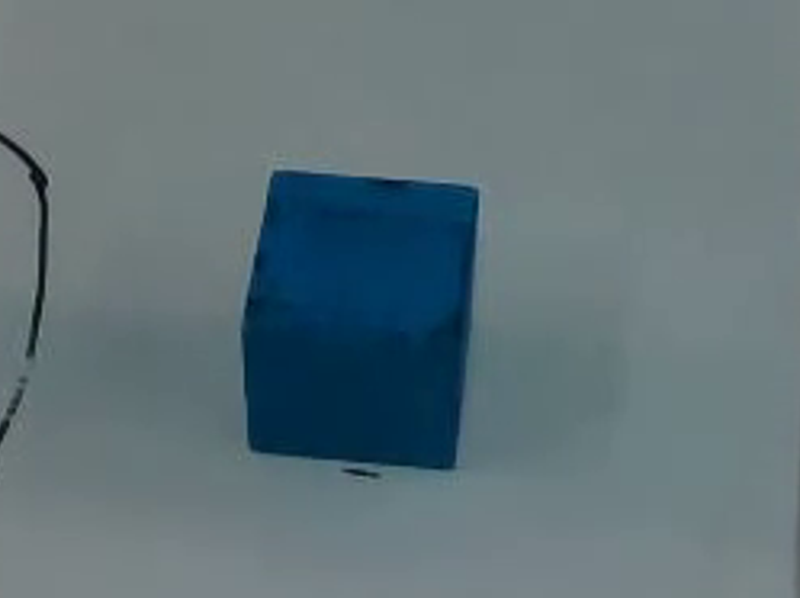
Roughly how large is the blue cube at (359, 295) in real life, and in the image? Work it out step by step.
Real span ≈ 6.7 cm
Edges: (346, 461), (369, 180)
Apparent span = √((369 − 346)² + (461 − 180)²) = 282 px
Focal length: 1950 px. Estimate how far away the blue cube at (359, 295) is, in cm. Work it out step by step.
Depth = focal length × real span ÷ apparent span = 1950 × 6.7 ÷ 282 = 46.3 cm
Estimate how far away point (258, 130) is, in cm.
54.3
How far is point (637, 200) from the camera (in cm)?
52.4
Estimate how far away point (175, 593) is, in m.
0.45
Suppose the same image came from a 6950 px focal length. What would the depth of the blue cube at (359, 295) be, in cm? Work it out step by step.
Depth = focal length × real span ÷ apparent span = 6950 × 6.7 ÷ 282 = 165.1 cm
